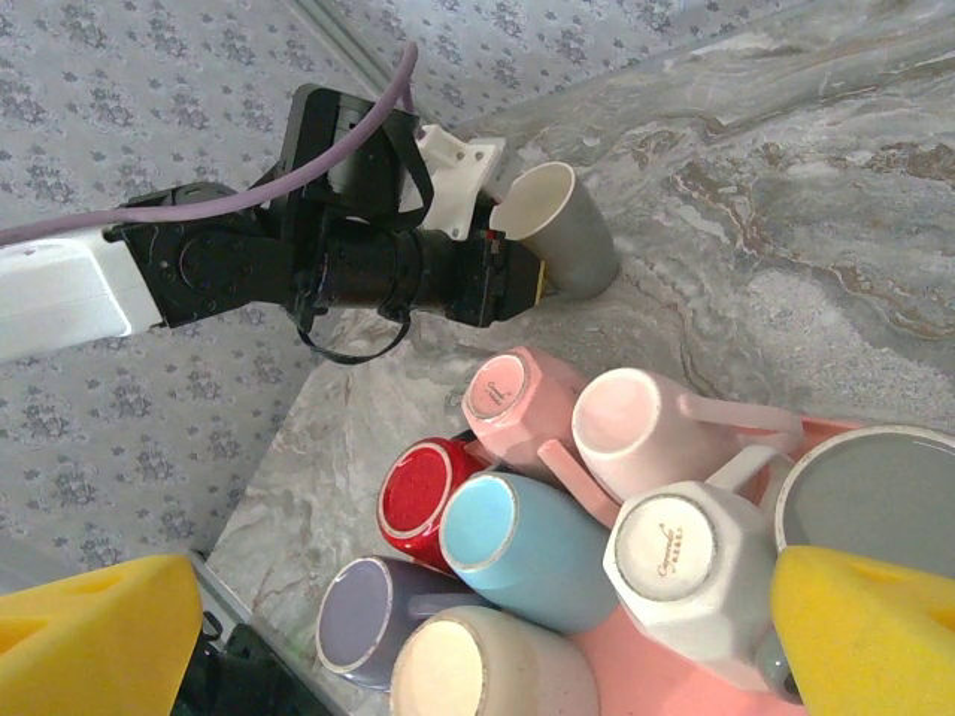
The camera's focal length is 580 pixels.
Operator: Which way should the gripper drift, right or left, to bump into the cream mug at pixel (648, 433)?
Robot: right
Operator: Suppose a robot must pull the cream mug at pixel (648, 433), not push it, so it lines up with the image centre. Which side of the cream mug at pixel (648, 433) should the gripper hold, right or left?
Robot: left
